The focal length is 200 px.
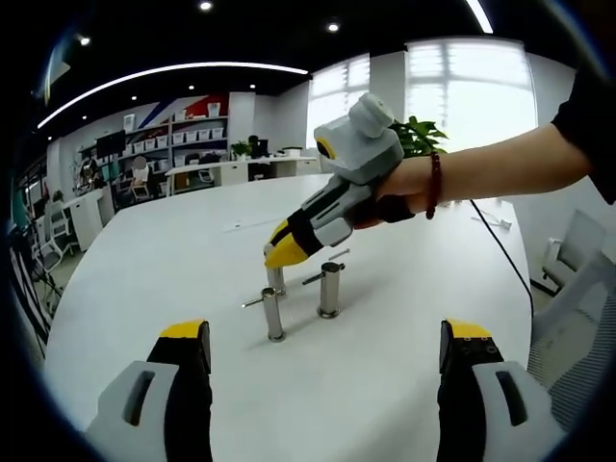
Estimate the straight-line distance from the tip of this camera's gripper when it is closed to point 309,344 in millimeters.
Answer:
90

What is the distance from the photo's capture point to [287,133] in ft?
16.24

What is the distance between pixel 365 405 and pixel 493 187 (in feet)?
0.80

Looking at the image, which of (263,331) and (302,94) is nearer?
(263,331)

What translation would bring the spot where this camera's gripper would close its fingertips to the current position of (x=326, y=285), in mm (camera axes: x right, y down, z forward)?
(3, -7, 89)

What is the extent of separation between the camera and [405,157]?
0.71 m

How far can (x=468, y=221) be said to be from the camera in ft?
1.94

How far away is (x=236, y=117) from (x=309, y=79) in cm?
215.7

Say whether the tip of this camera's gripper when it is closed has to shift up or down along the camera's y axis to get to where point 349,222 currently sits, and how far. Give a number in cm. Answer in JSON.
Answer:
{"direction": "up", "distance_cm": 7.0}

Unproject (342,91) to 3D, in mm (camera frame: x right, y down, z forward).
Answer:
(413, -2729, 3197)

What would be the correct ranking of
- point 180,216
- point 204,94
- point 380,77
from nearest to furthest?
point 180,216
point 380,77
point 204,94

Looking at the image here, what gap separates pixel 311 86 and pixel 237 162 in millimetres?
2865

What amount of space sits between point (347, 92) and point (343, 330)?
400.1cm

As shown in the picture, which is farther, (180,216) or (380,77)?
(380,77)

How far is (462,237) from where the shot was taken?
0.46 metres

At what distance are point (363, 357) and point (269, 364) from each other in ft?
0.30

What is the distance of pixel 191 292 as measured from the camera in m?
0.24

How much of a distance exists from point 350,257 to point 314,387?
0.779 ft

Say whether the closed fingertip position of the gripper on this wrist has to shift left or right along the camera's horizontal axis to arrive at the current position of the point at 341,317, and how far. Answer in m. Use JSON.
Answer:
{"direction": "right", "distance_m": 0.021}

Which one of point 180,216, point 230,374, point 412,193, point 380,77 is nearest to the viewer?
point 230,374

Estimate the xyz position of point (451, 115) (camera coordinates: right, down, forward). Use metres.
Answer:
(1.593, -1.440, 1.782)

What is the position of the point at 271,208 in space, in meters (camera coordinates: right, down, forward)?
(-0.146, -0.079, 0.597)

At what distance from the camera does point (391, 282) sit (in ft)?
0.94

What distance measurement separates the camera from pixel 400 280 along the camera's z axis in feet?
0.96

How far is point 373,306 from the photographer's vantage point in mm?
241

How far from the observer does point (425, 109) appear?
203.5 centimetres

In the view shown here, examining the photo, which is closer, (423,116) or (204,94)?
(423,116)
